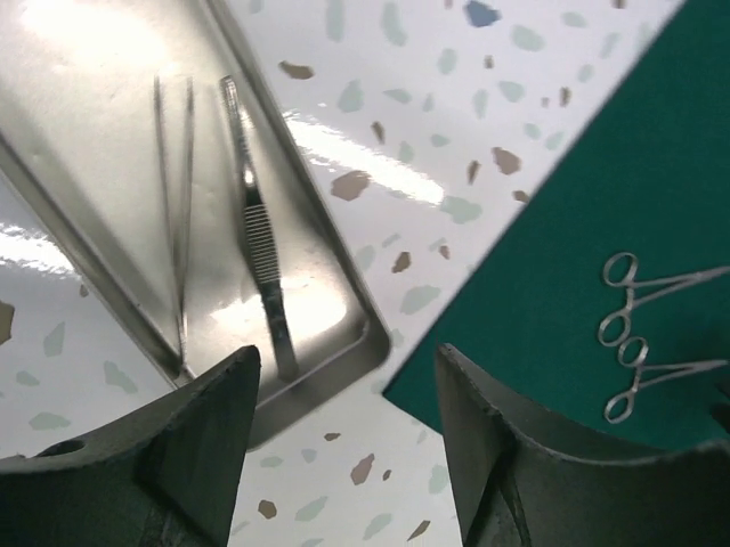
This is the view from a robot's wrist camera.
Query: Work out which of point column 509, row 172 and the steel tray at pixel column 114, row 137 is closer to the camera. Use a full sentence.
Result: Between point column 509, row 172 and the steel tray at pixel column 114, row 137, the one closer to the camera is the steel tray at pixel column 114, row 137.
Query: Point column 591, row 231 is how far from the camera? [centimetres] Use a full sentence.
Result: From where the picture was taken, point column 591, row 231 is about 27.7 centimetres away.
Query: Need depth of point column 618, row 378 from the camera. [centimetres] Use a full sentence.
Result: The depth of point column 618, row 378 is 32.7 centimetres.
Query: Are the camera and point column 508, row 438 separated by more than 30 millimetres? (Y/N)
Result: Y
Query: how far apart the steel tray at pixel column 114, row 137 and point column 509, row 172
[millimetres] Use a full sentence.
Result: The 3D distance between the steel tray at pixel column 114, row 137 and point column 509, row 172 comes to 188 millimetres.
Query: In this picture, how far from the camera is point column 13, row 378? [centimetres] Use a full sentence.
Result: The depth of point column 13, row 378 is 17.4 centimetres.
